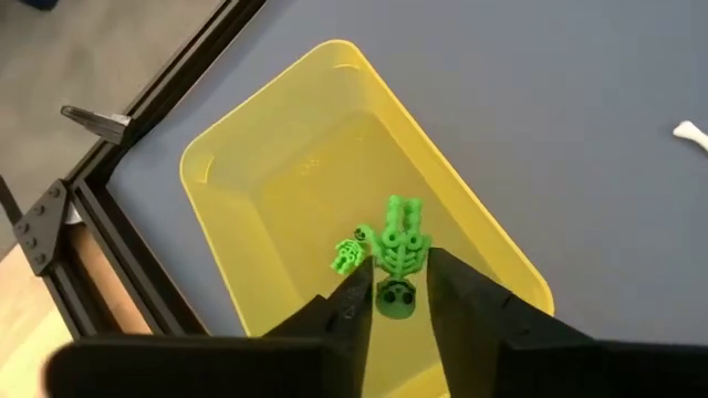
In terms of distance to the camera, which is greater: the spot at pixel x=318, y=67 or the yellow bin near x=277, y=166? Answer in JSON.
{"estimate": "yellow bin near x=277, y=166"}
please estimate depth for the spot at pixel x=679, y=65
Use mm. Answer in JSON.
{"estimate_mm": 208}
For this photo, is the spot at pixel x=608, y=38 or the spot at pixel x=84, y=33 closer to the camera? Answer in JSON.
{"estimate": "spot at pixel x=608, y=38"}
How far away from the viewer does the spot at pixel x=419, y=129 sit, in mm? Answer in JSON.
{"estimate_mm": 175}
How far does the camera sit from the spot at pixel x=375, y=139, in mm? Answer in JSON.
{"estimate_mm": 251}
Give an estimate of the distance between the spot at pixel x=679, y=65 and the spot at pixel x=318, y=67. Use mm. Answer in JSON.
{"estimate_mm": 212}
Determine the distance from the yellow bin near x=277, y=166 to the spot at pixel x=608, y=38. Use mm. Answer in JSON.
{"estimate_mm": 235}
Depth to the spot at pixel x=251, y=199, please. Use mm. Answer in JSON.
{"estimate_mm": 265}
